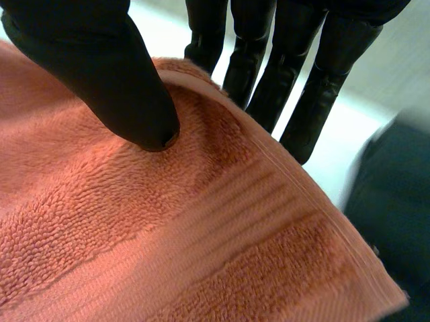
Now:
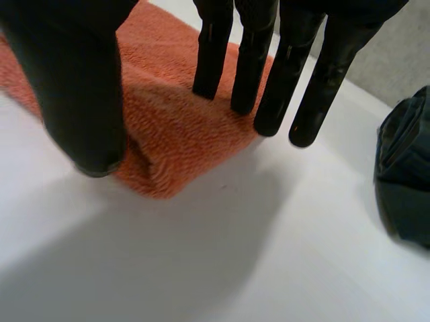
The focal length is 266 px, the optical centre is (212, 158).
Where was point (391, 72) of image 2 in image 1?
[393, 64]
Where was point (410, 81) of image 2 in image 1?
[418, 71]
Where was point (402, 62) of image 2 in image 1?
[404, 51]
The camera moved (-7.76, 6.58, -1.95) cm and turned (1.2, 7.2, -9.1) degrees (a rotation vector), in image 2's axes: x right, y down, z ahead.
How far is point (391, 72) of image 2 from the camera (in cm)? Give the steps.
Same point in image 1: (393, 64)
Lens distortion: small
Without the rotation = (393, 64) rotated by (-1.2, -7.2, 9.1) degrees = (358, 102)
Parallax in x = 358 - 391 = -33 px
Pixels from centre = 358 - 212 = 146 px
Depth = (focal length × move right - pixels from centre × move ahead) / parallax = (266 × (-7.76) - 146 × (-1.95)) / (-33) = (-2064.16 - (-284.7)) / (-33) = -1779.46 / (-33) = 53.9 cm
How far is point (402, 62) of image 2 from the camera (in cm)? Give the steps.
Same point in image 1: (404, 51)
Lens distortion: small
Without the rotation = (404, 51) rotated by (-1.2, -7.2, 9.1) degrees = (369, 92)
Parallax in x = 369 - 402 = -33 px
Pixels from centre = 369 - 212 = 157 px
Depth = (focal length × move right - pixels from centre × move ahead) / parallax = (266 × (-7.76) - 157 × (-1.95)) / (-33) = (-2064.16 - (-306.15)) / (-33) = -1758.01 / (-33) = 53.3 cm
